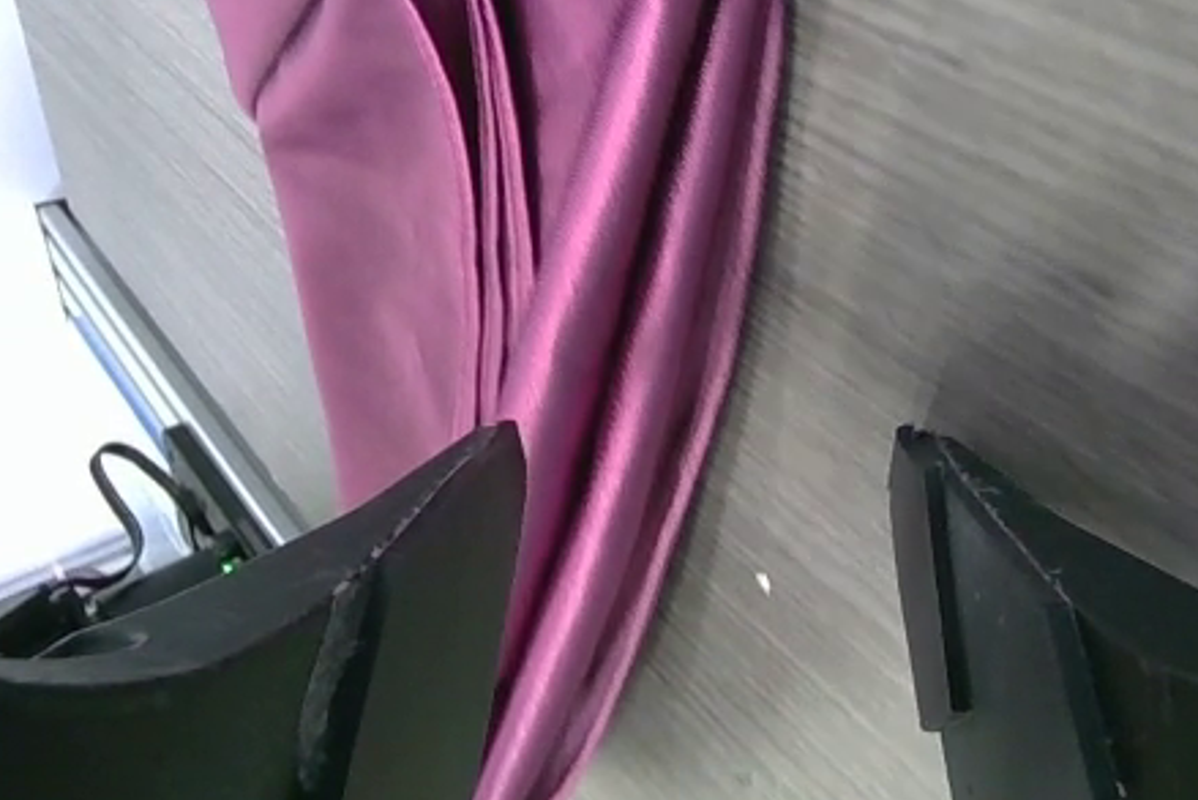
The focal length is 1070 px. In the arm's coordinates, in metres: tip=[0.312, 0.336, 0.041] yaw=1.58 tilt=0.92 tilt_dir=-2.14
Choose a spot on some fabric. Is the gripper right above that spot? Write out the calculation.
Fabric: pixel (495, 12)
Spot straight below the gripper: (829, 399)
Offset right in the picture ≈ -0.065 m
Offset up in the picture ≈ 0.053 m
Picture right, in the arm's axes = (cos(yaw), sin(yaw)) = (cos(1.58), sin(1.58)) = (-0.009, 1.000)
Picture up, in the arm's axes = (-sin(yaw), cos(yaw)) = (-1.000, -0.009)
Move = offset right × picture right + offset up × picture up = -0.065 × (-0.009, 1.000) + 0.053 × (-1.000, -0.009) = (-0.052, -0.065) m
Target = tip + move = (0.312, 0.336) + (-0.052, -0.065) = (0.260, 0.271) m
Distance to move = √((-0.052)² + (-0.065)²) = 0.083 m
Lined up (within 0.02 m)? 0.083 ≥ 0.02, so no
